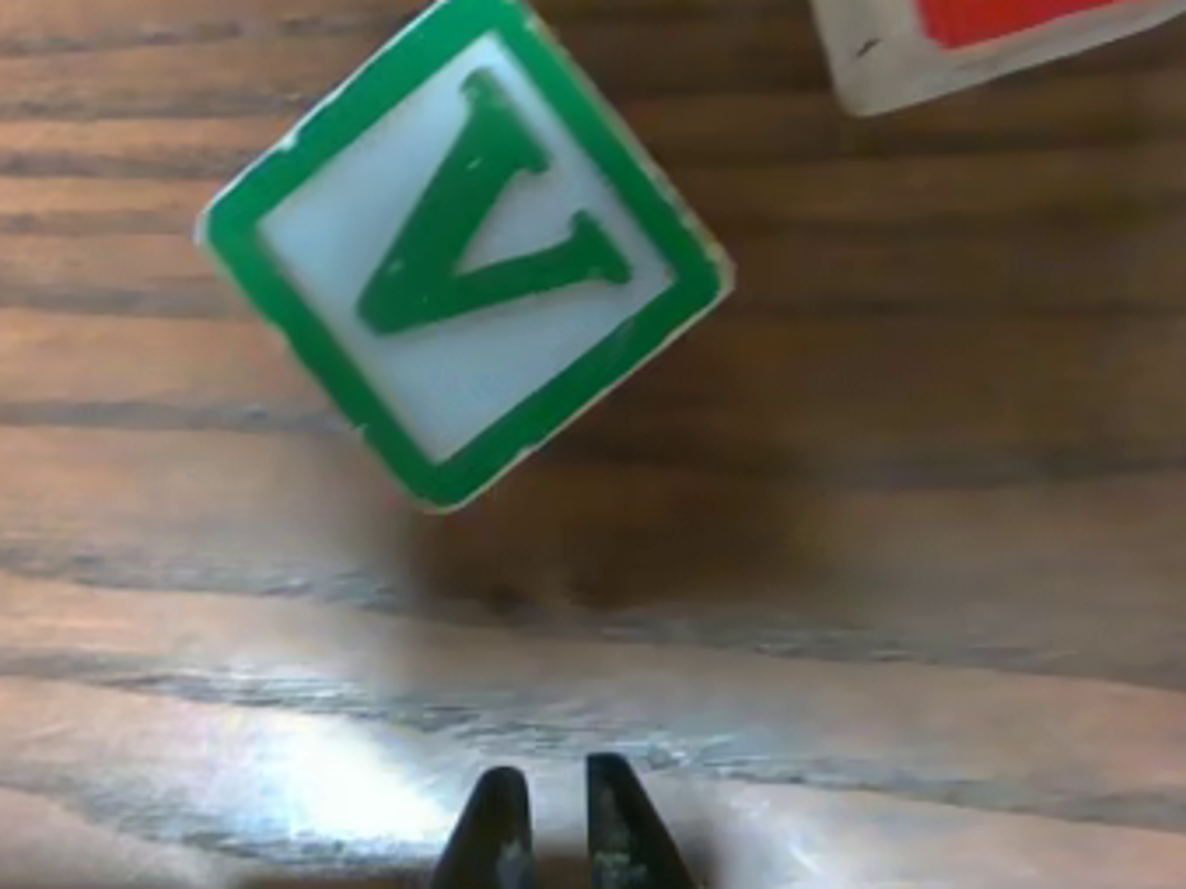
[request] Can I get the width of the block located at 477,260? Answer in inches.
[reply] 1.1 inches
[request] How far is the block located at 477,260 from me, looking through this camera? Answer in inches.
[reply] 3.3 inches
